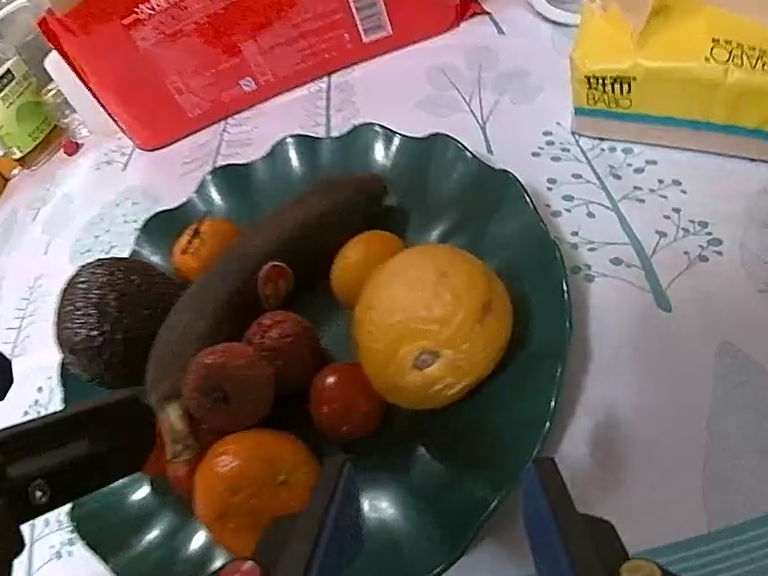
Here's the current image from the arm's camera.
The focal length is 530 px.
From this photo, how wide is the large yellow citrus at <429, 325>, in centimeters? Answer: Approximately 5.3 centimeters
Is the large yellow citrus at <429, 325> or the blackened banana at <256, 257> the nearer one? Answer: The large yellow citrus
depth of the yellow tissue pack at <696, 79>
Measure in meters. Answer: Approximately 0.206 meters
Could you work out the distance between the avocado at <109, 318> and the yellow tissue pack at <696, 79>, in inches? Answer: Approximately 11.1 inches
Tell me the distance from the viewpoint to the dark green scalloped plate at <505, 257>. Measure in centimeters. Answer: Approximately 20.4 centimeters
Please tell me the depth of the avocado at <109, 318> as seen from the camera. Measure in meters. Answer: Approximately 0.195 meters
